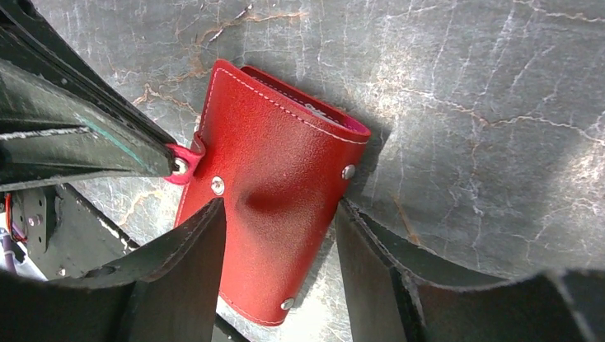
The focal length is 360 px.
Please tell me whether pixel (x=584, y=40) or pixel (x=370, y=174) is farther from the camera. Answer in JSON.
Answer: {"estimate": "pixel (x=370, y=174)"}
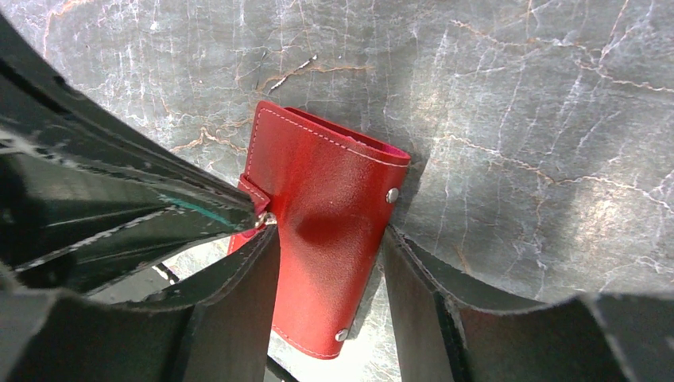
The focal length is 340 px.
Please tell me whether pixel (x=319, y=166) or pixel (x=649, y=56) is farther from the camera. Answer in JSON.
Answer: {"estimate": "pixel (x=319, y=166)"}
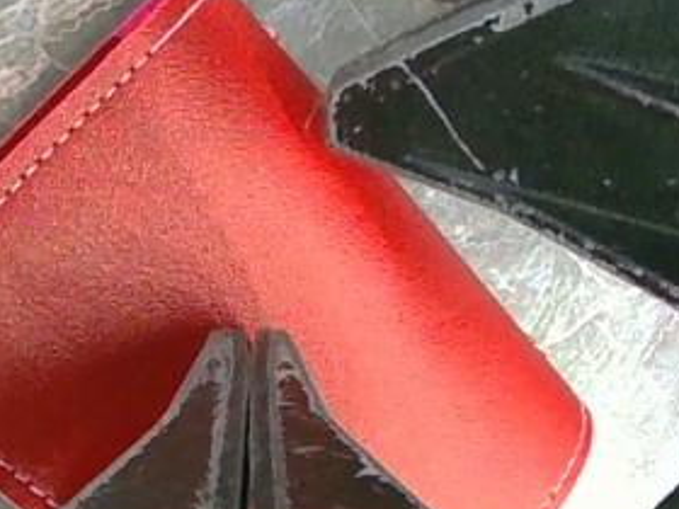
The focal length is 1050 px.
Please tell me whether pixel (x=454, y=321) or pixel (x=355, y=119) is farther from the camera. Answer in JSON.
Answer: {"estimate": "pixel (x=454, y=321)"}
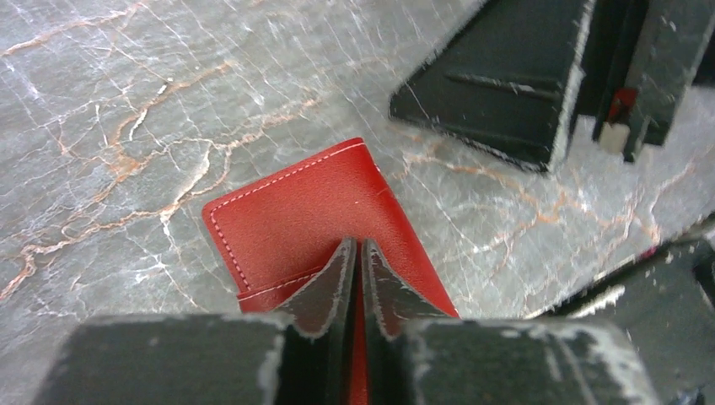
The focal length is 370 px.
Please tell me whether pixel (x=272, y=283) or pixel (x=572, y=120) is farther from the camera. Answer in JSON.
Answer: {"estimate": "pixel (x=272, y=283)"}
